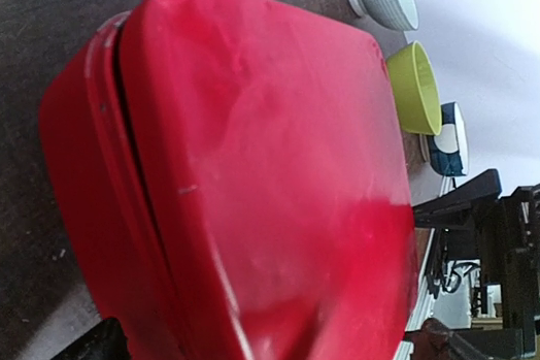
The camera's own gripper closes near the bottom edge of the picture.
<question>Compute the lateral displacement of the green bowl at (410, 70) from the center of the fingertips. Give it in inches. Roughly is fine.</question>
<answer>Right 6 in</answer>
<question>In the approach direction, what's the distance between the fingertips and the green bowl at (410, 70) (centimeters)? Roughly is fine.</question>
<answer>28 cm</answer>
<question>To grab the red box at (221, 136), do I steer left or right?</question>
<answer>Left</answer>
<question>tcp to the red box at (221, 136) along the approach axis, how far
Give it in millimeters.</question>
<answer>10 mm</answer>
